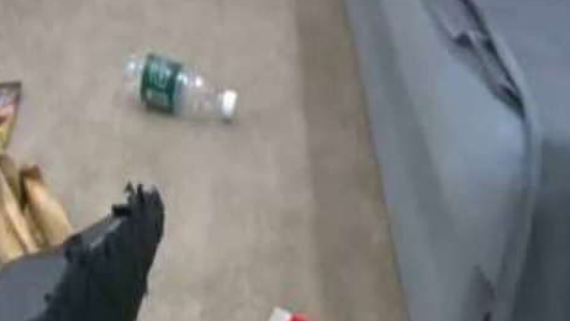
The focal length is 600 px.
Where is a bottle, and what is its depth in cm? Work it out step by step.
Pixel: (159, 82)
Edges: (125, 70), (235, 113)
Apparent size = √((235 - 125)² + (113 - 70)²) = 118 px
True size ≈ 17.8 cm
Distance = focal length · true size / apparent size = 600 · 17.8 / 118 = 90.5 cm
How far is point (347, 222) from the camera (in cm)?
88.7
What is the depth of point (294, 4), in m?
1.371
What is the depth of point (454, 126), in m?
0.588
